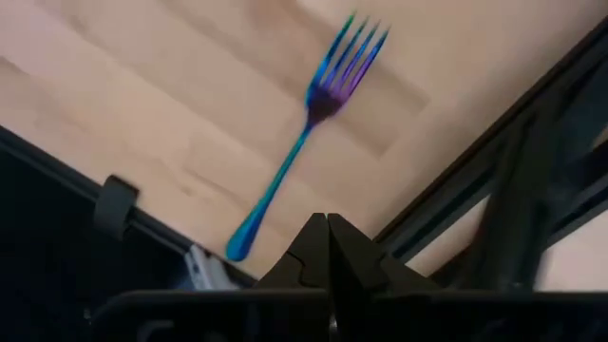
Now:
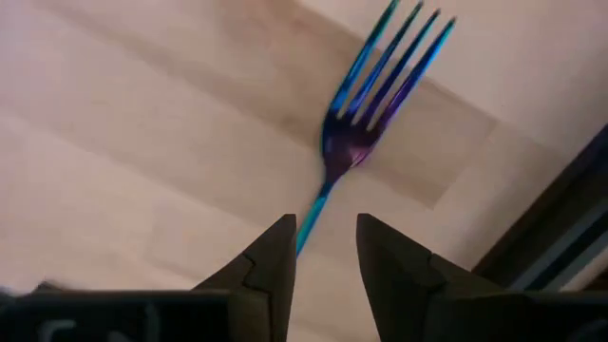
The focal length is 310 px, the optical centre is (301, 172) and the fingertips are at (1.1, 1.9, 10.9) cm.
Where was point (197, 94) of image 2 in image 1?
[228, 56]
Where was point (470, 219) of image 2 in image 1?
[407, 170]
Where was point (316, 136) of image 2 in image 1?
[303, 93]
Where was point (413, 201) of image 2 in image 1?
[366, 152]
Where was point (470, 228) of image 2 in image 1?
[408, 177]
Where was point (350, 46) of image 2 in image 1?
[328, 33]
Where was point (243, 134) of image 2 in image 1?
[254, 86]
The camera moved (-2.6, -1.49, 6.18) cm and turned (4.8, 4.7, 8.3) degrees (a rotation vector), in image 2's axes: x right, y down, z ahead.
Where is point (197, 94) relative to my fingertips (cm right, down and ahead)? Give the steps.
Match in image 1: (228, 56)
Lens distortion: small
Without the rotation = (228, 56) rotated by (-4.8, -4.7, -8.3) degrees = (189, 96)
Parallax in x = 189 - 197 = -8 px, too small to triangulate
Estimated depth ≈ 12.2 cm
Right of the camera = (x - centre x) * depth / focal length = (197 - 301) * 12.2 / 310 = -4.1 cm
Down from the camera = (y - centre y) * depth / focal length = (94 - 172) * 12.2 / 310 = -3.1 cm
From the fingertips = (right, down, depth) - fingertips = (-4.1, -3.1, 12.2) - (1.1, 1.9, 10.9) = (-5.2, -5.0, 1.3) cm
Would the fingertips close on that exact spot? no
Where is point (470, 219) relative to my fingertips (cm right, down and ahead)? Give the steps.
Match in image 1: (407, 170)
Lens distortion: small
Without the rotation = (407, 170) rotated by (-4.8, -4.7, -8.3) degrees = (380, 183)
Parallax in x = 380 - 470 = -90 px
Pixels from centre = 380 - 301 = 79 px
Depth = (focal length * move right - pixels from centre * move ahead) / parallax = (310 * (-2.6) - 79 * 6.18) / (-90) = (-806 - 488.22) / (-90) = -1294.22 / (-90) = 14.4 cm
Right of the camera = (x - centre x) * depth / focal length = (470 - 301) * 14.4 / 310 = 7.9 cm
Down from the camera = (y - centre y) * depth / focal length = (219 - 172) * 14.4 / 310 = 2.2 cm
From the fingertips = (right, down, depth) - fingertips = (7.9, 2.2, 14.4) - (1.1, 1.9, 10.9) = (6.8, 0.3, 3.5) cm
Would the fingertips close on that exact spot? no
